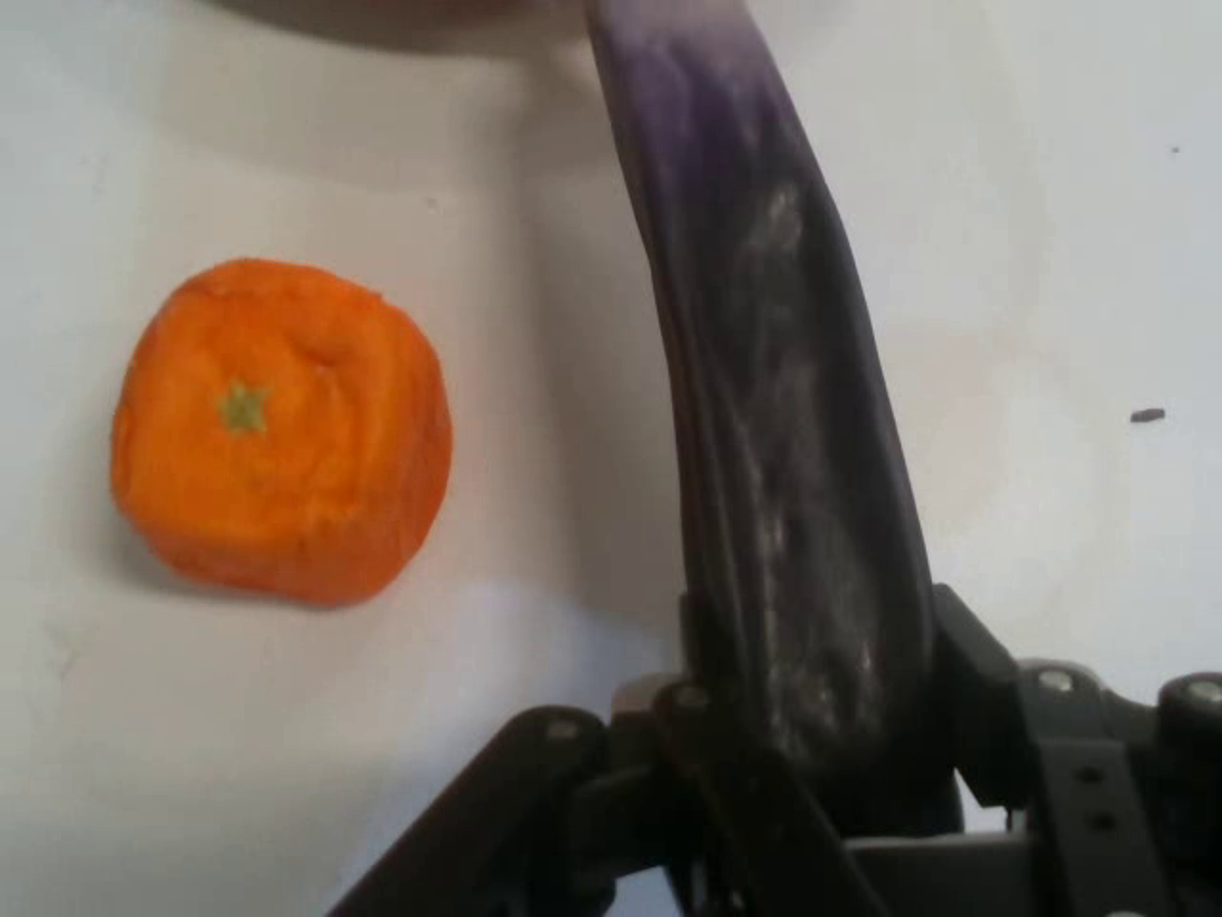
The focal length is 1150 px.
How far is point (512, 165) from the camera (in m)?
0.260
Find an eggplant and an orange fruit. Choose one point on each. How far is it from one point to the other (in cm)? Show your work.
Eggplant: at (783, 480), depth ≈ 16.9 cm
Orange fruit: at (279, 457), depth ≈ 19.4 cm
Gap across the image ≈ 8.1 cm
Depth gap = 19.4 − 16.9 = 2.5 cm
Straight-line distance = √(gap across the image² + depth gap²) = √(8.1² + 2.5²) = 8.5 cm
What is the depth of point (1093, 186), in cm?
26.9
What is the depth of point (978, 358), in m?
0.259
